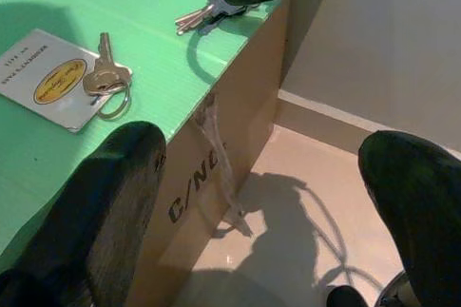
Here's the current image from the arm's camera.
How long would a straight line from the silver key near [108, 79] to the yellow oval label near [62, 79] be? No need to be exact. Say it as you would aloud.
Twenty-eight millimetres
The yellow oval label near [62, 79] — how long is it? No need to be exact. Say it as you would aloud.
Thirty-seven millimetres
